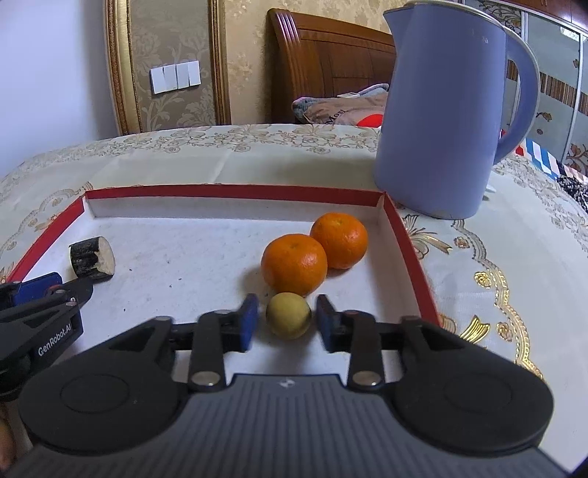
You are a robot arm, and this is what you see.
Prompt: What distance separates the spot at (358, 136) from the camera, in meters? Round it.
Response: Estimated at 0.47 meters.

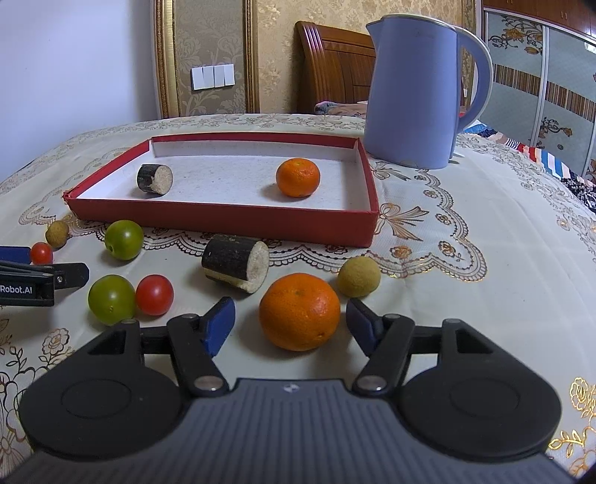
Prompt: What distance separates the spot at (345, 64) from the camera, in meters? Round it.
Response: Estimated at 1.19 meters.

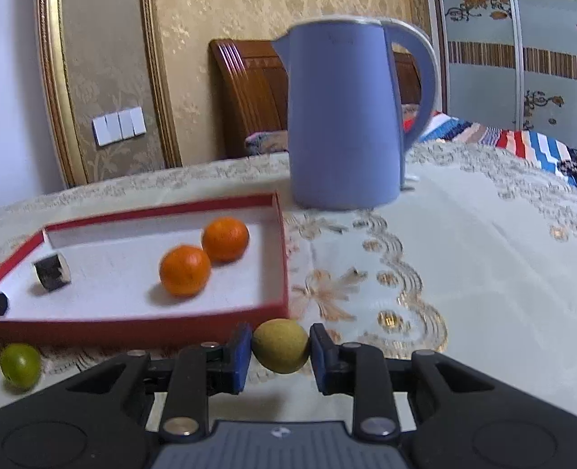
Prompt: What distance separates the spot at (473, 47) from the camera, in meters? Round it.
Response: Estimated at 2.70 meters.

